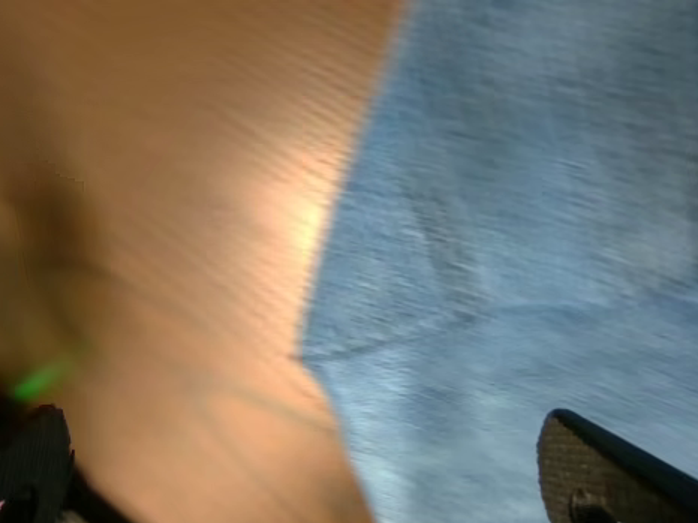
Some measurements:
In the wrist cam, what up/down offset separates the end effector's pointing axis from the cloth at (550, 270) (centimetres)?
up: 0.9
Would lining up on the cloth mean heading right? Answer yes or no.
Yes.
fingertips to the cloth, forward component along the approach axis only (centimetres)?
6.3
